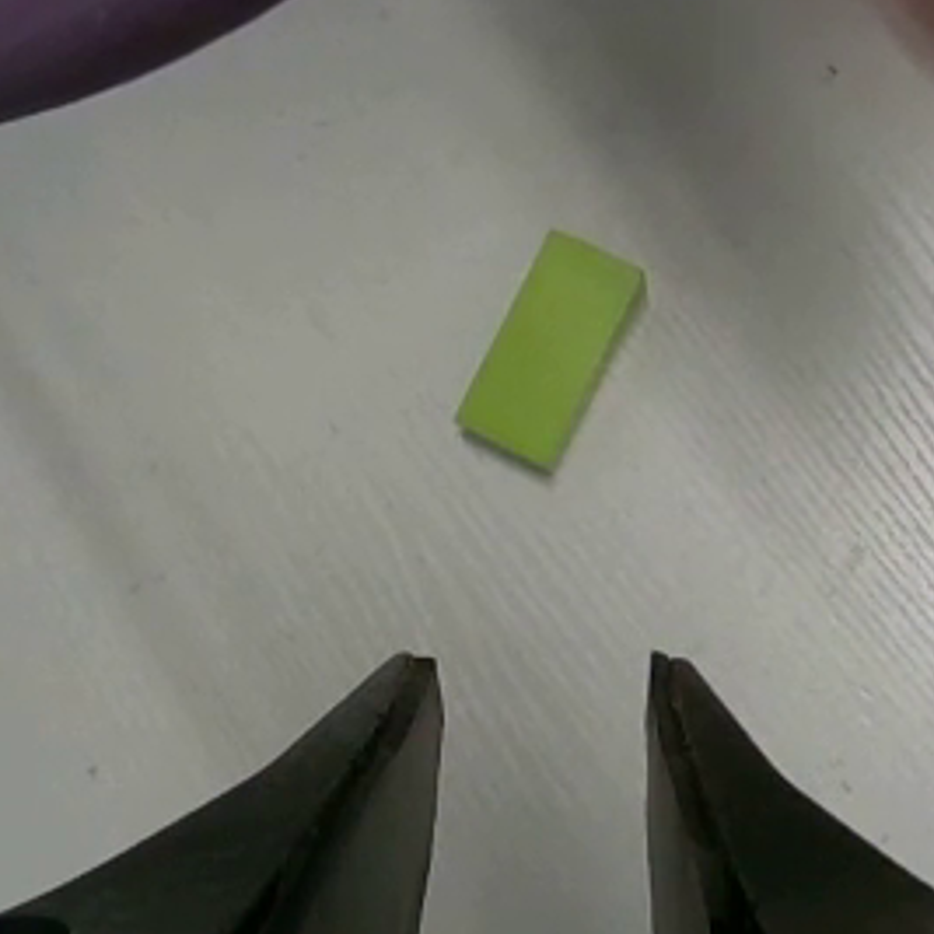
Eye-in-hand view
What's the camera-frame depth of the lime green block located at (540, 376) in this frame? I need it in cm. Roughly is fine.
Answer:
About 31 cm.
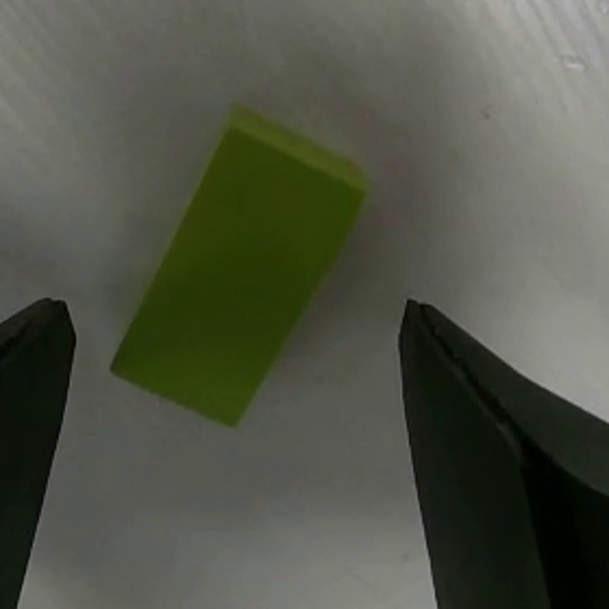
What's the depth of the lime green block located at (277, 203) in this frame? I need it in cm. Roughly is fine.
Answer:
About 13 cm.
